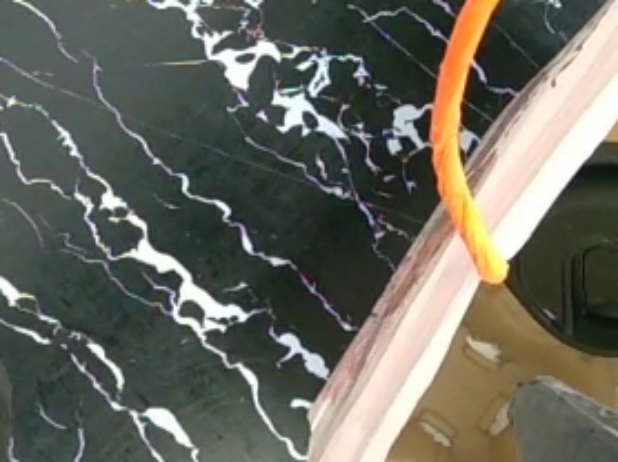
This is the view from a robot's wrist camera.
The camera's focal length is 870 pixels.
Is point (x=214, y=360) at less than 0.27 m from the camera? No.
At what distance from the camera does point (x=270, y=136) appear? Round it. Approx. 0.42 m.
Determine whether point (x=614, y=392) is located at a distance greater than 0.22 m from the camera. Yes.
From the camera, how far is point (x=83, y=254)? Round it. Approx. 0.41 m.
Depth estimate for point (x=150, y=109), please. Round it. Approx. 0.42 m.
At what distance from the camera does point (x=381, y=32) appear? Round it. Approx. 0.42 m.
